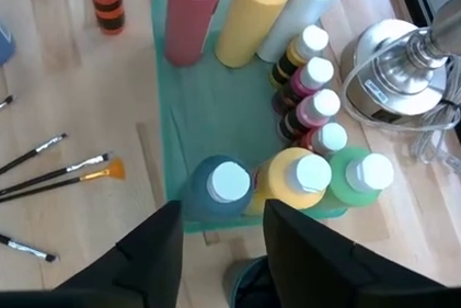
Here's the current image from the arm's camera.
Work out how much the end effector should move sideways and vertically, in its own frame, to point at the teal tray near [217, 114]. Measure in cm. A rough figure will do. right 1, then down 5
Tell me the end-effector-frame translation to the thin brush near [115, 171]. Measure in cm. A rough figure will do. left 10, then down 10, then forward 27
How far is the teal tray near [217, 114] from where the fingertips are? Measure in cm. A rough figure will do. 33
